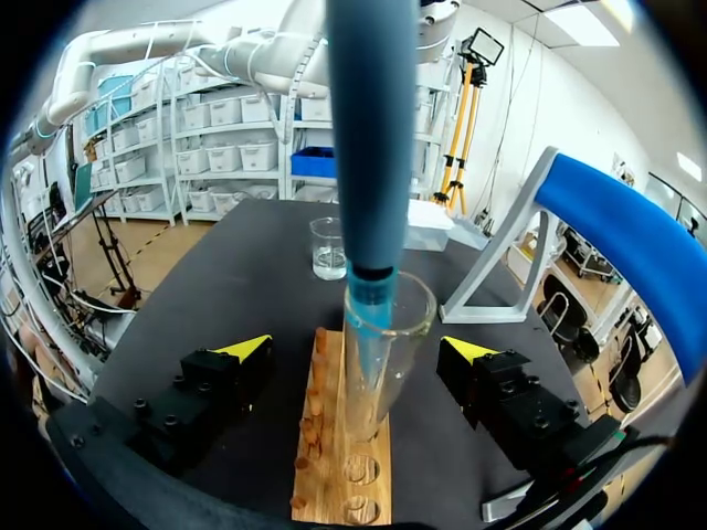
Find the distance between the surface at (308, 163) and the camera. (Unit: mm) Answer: 1578 mm
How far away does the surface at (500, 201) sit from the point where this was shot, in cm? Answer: 227.6 cm
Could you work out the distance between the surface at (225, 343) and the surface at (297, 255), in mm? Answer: 215 mm
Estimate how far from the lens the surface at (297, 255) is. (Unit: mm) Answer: 418 mm
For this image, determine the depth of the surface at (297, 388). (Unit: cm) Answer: 21.6 cm
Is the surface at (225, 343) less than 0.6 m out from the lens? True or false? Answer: True
